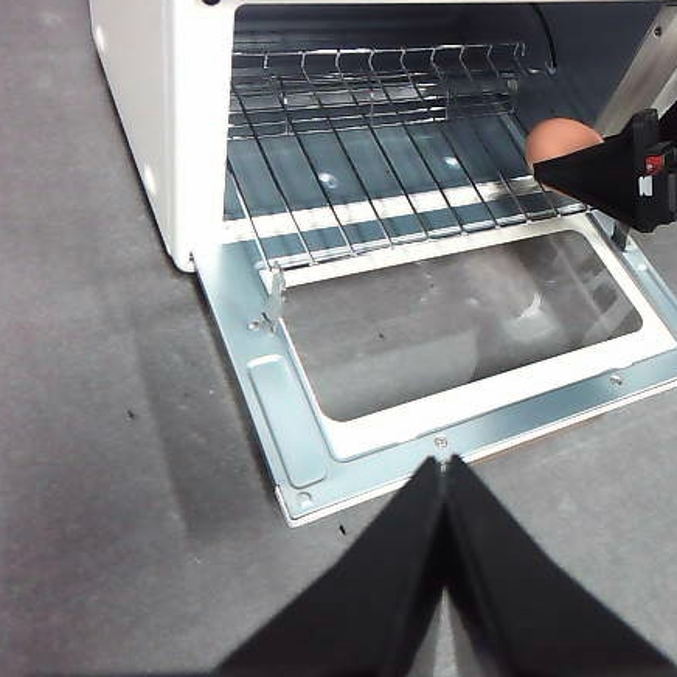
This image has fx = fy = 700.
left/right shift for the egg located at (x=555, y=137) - 2.6 inches right
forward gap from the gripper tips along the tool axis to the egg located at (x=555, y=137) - 13.5 inches
